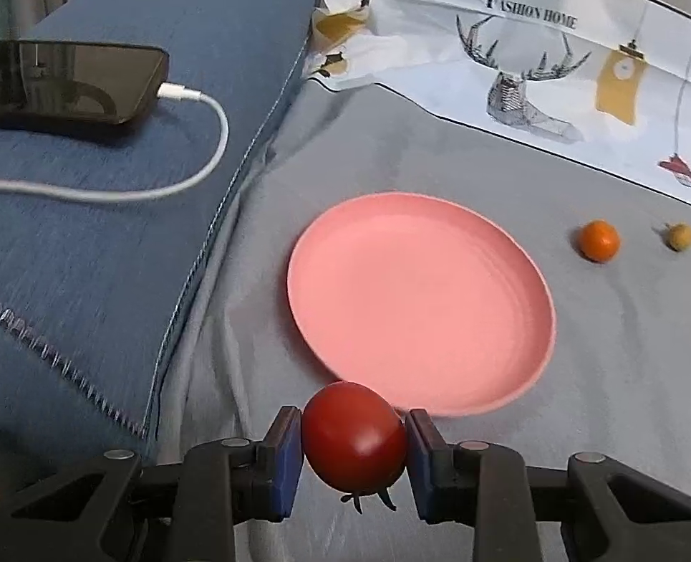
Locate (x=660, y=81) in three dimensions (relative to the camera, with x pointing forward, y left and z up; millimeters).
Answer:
(614, -438, 282)

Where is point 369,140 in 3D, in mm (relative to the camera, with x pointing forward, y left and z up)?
(509, -23, 137)

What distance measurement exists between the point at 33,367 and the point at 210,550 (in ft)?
0.545

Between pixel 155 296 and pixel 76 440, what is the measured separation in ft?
0.328

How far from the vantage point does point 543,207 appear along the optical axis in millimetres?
502

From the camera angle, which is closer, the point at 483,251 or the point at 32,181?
the point at 32,181

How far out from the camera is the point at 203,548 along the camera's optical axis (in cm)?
6.6

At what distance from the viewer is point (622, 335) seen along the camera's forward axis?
0.412 m

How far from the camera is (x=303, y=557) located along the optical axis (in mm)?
277

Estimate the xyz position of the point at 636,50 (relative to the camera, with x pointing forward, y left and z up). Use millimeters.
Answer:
(596, -391, 315)

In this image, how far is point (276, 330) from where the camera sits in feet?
1.167

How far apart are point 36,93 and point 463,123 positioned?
17.76 inches

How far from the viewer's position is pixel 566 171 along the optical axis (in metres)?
0.544

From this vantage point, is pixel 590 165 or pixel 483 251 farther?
pixel 590 165

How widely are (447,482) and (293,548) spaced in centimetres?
21.6

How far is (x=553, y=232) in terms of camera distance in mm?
481

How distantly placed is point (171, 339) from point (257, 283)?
74 mm

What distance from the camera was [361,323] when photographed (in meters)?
0.378

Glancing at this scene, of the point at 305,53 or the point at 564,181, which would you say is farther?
the point at 305,53

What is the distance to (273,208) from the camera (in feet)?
1.350

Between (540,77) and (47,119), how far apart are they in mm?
598

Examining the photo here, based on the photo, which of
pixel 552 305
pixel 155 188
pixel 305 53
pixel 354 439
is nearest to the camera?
pixel 354 439

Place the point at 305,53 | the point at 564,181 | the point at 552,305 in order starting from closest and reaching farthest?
the point at 552,305 < the point at 564,181 < the point at 305,53
